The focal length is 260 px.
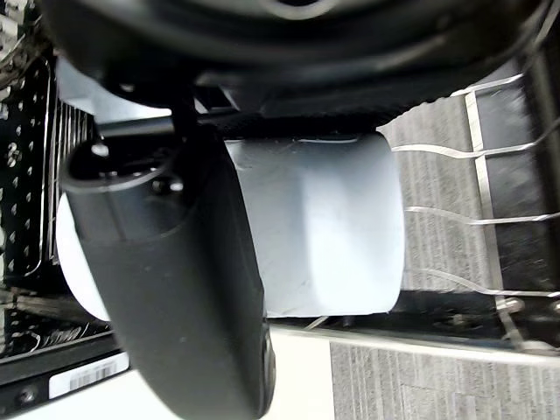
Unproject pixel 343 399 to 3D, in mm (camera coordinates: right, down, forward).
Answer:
(140, 447, 633)

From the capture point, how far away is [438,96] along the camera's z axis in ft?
0.205

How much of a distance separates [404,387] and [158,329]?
0.691 meters

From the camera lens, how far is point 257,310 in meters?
0.073

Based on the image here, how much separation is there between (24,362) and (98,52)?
0.255 metres

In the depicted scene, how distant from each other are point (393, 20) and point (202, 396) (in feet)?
0.283

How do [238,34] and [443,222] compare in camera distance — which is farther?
[443,222]

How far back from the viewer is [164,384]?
6.3 centimetres

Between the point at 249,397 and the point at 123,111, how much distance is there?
7.3 cm

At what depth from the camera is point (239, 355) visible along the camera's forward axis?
0.062 m

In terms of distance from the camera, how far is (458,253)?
549 mm

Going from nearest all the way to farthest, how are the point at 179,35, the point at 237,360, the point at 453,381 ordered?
the point at 179,35 < the point at 237,360 < the point at 453,381

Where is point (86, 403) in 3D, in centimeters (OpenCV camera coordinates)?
(-16.3, 15.7, 21.4)

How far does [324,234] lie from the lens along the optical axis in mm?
82

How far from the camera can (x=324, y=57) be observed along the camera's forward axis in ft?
0.144

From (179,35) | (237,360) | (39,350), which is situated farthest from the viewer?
(39,350)

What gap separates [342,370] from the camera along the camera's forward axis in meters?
0.642

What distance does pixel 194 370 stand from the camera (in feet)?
0.198

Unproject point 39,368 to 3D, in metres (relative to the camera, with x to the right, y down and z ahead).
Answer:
(-0.183, 0.117, 0.194)

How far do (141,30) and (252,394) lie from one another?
82 millimetres

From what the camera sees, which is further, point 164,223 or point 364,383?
point 364,383

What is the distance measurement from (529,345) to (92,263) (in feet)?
0.500

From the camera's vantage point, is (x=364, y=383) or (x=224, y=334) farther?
(x=364, y=383)
